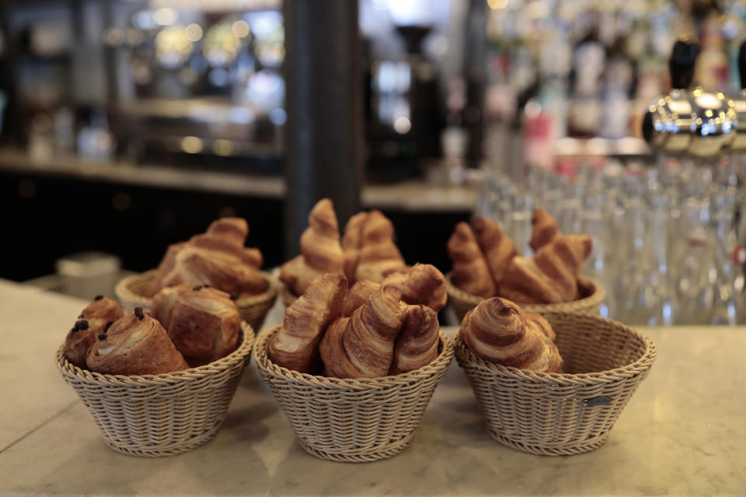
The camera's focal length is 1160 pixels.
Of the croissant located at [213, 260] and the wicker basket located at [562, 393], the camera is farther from the croissant.
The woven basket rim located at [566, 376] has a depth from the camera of 1.13 m.
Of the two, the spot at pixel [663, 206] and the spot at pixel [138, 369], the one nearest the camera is the spot at pixel [138, 369].
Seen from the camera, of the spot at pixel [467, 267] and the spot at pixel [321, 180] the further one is the spot at pixel [321, 180].
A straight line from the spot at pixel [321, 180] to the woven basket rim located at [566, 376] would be 0.78 m long.
